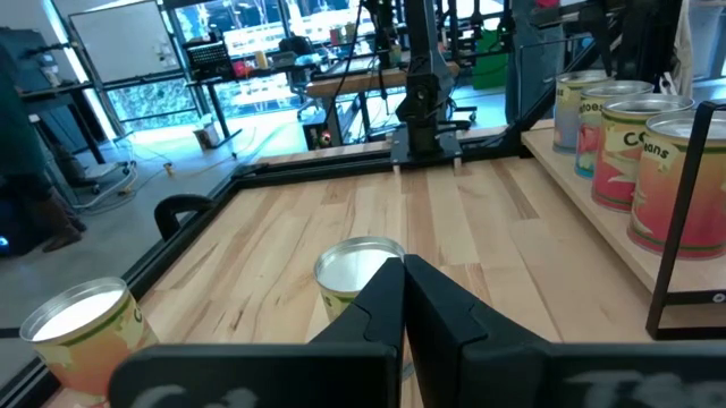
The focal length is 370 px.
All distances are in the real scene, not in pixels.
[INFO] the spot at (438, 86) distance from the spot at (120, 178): 3951 mm
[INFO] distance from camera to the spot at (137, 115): 4288 mm
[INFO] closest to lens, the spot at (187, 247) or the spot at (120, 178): The spot at (187, 247)
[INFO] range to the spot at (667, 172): 269 mm
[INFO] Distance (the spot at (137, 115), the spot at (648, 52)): 4942 mm
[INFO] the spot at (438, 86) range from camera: 595 mm
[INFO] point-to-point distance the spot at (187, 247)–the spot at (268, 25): 3708 mm
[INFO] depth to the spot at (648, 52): 550 mm
